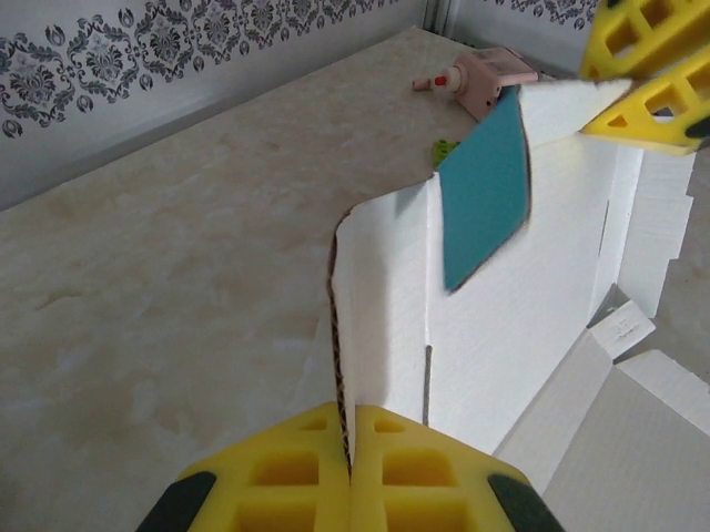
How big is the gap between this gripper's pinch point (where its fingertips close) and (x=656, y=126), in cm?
14.4

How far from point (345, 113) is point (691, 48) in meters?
0.351

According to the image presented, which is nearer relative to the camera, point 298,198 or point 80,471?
point 80,471

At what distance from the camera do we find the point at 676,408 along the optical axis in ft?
0.842

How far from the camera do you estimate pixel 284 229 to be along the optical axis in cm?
34.9

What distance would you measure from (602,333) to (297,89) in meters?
0.403

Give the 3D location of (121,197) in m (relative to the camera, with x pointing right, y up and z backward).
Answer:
(-0.189, 0.060, -0.363)

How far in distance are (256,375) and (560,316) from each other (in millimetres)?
175

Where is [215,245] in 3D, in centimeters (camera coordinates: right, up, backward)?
(-10.1, 1.8, -33.3)

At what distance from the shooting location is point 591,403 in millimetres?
257

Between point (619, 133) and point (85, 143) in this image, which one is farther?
point (85, 143)

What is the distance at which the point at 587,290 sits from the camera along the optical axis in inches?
9.71

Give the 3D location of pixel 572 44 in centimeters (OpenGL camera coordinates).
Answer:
(31.2, 31.1, -59.7)

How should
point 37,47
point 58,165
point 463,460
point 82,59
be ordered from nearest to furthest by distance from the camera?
point 463,460
point 37,47
point 82,59
point 58,165

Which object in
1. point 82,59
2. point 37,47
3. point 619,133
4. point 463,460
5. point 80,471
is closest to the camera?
point 463,460

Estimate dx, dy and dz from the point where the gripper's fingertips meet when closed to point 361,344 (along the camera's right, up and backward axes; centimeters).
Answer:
(0.2, 1.7, -0.6)

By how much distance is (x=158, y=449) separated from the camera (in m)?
0.233

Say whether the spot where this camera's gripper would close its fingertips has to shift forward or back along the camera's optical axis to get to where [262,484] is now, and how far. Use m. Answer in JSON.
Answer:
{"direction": "back", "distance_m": 0.024}

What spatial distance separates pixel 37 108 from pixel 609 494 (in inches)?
18.88

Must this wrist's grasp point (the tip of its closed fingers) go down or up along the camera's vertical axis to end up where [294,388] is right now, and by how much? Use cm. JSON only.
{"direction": "down", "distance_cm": 3.7}

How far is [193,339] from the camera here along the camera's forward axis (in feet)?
0.913

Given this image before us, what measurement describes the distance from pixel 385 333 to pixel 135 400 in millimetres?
202

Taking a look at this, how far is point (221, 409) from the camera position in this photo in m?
0.249

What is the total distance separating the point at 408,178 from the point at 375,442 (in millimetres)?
351

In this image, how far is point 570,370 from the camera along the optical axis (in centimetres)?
25.2

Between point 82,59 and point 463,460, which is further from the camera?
point 82,59

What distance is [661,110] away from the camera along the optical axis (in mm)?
159
